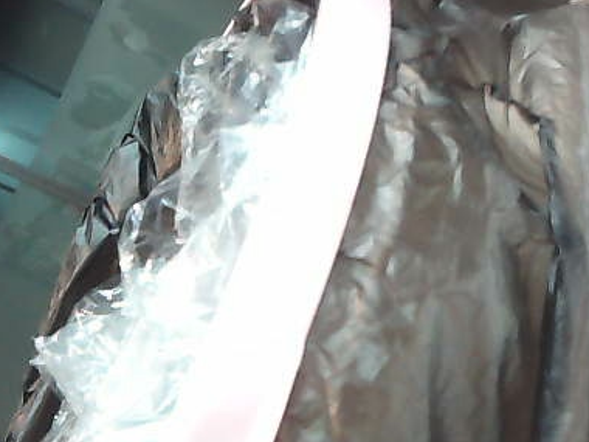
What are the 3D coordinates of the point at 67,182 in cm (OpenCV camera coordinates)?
(-90.0, -15.5, 274.9)

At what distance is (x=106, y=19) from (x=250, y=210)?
9.282 feet

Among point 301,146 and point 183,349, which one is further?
point 183,349

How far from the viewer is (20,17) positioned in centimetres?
275.2

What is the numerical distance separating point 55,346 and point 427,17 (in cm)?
16.9

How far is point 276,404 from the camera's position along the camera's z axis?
111mm

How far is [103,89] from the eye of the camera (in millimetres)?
2790

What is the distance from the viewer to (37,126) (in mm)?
2752

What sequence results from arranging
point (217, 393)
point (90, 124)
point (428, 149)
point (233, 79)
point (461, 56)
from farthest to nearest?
1. point (90, 124)
2. point (233, 79)
3. point (461, 56)
4. point (428, 149)
5. point (217, 393)

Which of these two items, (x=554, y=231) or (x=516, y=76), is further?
(x=516, y=76)

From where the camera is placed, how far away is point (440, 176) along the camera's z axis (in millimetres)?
133

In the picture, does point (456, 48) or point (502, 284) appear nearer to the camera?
point (502, 284)

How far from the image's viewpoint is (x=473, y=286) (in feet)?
0.427

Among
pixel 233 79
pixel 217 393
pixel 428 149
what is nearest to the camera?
pixel 217 393

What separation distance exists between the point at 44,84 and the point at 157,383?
2823mm

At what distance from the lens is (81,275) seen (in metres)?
0.284

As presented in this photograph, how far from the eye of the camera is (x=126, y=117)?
110.78 inches

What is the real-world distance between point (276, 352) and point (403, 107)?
0.054 meters

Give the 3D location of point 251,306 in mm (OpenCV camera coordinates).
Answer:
(-7, 14, 116)

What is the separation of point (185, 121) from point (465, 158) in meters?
0.094

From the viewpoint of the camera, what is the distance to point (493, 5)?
184 mm

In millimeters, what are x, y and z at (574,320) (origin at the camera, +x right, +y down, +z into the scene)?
(54, 19, 141)

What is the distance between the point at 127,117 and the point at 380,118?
2797mm
